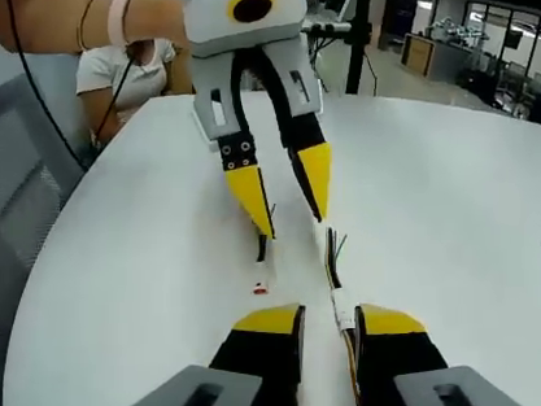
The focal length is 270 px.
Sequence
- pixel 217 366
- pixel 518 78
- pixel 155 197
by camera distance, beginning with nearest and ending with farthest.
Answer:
pixel 217 366
pixel 155 197
pixel 518 78

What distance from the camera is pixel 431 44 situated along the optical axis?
138.67 inches

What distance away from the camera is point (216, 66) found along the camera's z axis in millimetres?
168

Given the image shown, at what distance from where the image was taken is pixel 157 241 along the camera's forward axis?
0.772ft

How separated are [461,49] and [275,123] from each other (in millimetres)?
5209

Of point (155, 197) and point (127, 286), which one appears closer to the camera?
point (127, 286)

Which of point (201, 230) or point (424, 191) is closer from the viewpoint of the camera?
point (201, 230)

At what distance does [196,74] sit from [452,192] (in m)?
0.309

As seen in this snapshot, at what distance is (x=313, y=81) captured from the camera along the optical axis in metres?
0.175

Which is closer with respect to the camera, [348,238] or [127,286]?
[127,286]

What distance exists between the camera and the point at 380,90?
3031mm

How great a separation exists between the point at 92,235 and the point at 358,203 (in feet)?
0.918

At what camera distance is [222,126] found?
0.170 meters

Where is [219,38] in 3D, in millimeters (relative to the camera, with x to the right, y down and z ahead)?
(-36, -99, 145)

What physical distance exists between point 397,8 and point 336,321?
248.32 inches

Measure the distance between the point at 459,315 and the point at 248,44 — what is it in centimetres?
25.6

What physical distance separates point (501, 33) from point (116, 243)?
6.239 metres

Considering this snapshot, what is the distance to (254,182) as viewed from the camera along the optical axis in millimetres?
170

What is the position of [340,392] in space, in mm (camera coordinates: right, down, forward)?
(37, 119, 137)

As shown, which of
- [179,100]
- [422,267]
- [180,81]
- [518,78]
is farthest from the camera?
[518,78]

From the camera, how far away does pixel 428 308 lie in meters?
0.176

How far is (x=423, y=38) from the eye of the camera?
3681 millimetres

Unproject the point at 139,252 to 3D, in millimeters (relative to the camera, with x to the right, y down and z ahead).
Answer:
(-120, 45, 225)
